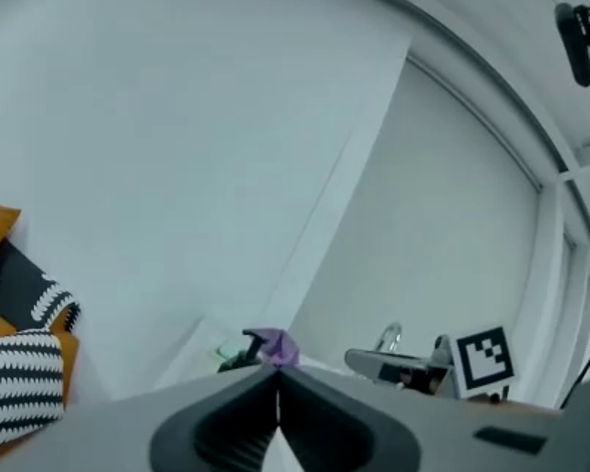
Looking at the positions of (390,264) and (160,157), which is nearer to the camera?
(160,157)

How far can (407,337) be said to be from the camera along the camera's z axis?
915mm

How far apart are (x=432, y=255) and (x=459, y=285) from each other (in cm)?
25.5

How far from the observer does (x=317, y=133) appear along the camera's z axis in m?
0.74

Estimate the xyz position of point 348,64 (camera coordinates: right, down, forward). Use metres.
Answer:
(0.234, -0.727, 0.819)

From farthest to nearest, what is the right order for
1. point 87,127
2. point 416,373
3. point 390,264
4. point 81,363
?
point 390,264
point 87,127
point 81,363
point 416,373

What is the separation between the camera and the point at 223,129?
2.195 feet

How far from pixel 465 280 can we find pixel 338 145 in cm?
97.2

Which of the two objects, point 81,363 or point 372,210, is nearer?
point 81,363

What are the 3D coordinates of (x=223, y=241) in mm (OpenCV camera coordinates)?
(-207, 13, 624)

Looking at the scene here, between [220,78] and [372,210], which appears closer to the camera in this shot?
[220,78]

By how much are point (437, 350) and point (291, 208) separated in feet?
1.76

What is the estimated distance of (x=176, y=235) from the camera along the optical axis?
23.50 inches

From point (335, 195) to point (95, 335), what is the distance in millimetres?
895

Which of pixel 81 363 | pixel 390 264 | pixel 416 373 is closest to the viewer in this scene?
pixel 416 373

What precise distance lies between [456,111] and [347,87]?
90.8 centimetres

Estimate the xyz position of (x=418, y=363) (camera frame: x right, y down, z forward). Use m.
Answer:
(0.138, 0.137, 0.206)

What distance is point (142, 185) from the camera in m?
0.59

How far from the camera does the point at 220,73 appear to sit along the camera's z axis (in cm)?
69.6

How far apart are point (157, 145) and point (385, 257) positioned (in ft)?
3.16

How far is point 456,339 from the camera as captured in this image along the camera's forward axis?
0.612 ft

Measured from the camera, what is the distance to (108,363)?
0.49 m

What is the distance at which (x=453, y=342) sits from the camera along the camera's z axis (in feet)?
0.61
